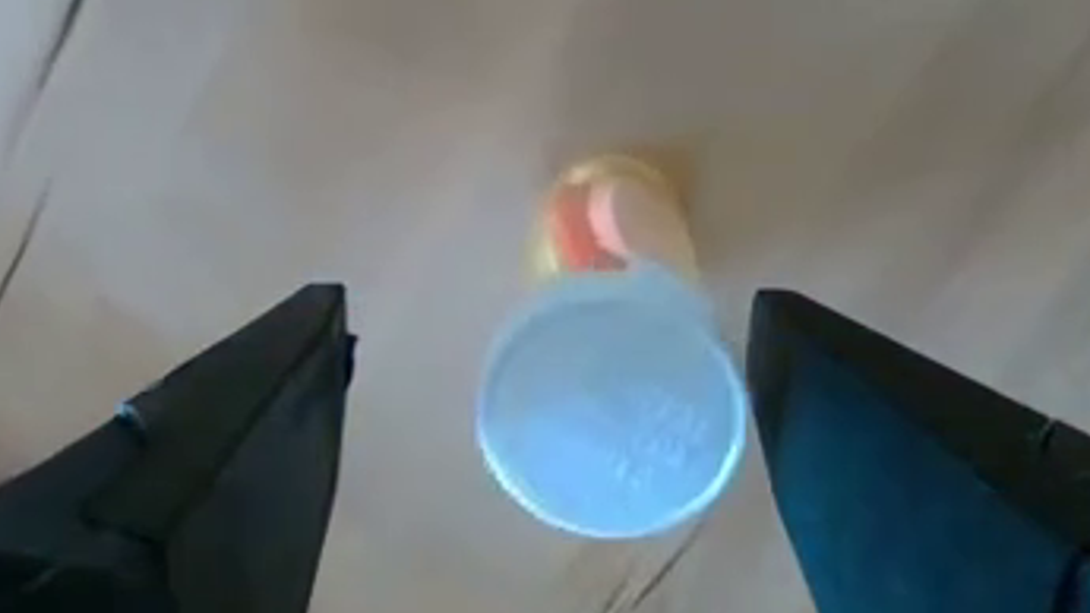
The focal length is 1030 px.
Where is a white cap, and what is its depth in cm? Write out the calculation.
Pixel: (611, 415)
Opposite edges: (487, 461), (725, 352)
Apparent size = √((725 - 487)² + (461 - 352)²) = 262 px
Physical size ≈ 2.8 cm
Depth = focal length × physical size / apparent size = 1030 × 2.8 / 262 = 11.0 cm
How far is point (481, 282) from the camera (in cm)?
16.3
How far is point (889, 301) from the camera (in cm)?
15.5
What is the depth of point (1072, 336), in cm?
15.3
